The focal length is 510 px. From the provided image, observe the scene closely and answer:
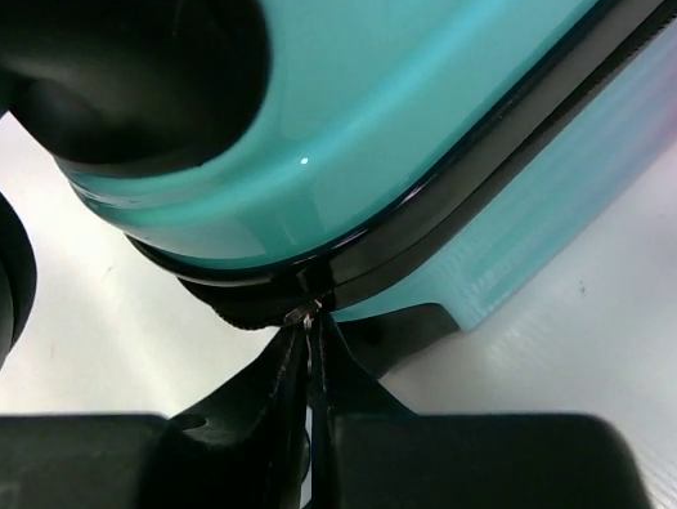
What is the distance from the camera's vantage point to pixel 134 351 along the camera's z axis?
293mm

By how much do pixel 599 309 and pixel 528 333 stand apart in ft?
0.09

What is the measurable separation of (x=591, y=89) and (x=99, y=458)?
131mm

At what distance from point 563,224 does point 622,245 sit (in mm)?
28

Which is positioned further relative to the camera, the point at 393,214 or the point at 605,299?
the point at 605,299

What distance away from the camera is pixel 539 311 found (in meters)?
0.21

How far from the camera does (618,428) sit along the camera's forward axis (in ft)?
0.58

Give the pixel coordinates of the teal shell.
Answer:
(430, 62)

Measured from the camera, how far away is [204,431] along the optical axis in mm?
67

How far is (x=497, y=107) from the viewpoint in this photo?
115mm

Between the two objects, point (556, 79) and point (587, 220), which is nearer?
point (556, 79)

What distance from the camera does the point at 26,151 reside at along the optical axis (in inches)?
17.98

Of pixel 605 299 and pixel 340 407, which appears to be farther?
pixel 605 299

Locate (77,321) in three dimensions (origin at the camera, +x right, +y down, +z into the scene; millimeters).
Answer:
(-170, 44, 326)

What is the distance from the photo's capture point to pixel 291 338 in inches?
4.74

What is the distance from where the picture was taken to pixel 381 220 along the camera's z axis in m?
0.12

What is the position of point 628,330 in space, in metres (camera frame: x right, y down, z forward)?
(0.108, 0.028, 0.190)

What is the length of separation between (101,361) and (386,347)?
7.87 inches
